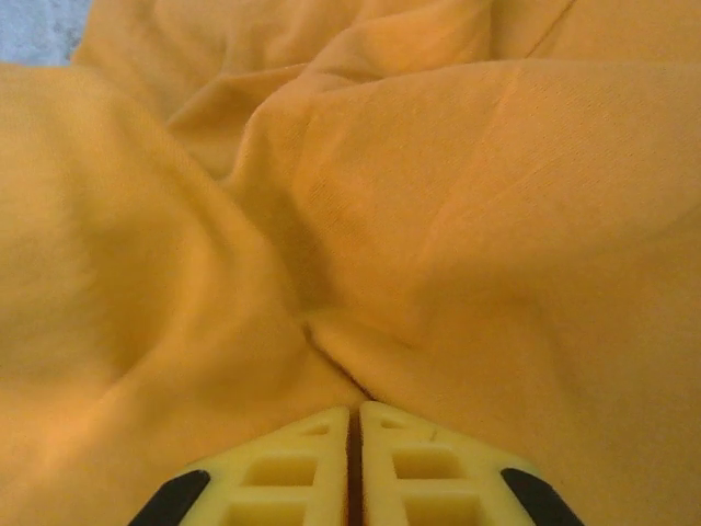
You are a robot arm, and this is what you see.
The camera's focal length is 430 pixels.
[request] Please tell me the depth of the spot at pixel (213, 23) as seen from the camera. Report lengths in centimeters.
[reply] Around 15.8 cm
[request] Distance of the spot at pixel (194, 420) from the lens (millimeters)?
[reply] Around 97 mm
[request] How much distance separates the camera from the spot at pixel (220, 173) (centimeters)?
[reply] Around 12.1 cm
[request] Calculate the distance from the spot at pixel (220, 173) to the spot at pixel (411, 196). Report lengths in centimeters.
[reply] Around 5.8 cm
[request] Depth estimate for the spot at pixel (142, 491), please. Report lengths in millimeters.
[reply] Around 97 mm
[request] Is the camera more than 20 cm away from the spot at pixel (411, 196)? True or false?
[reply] False
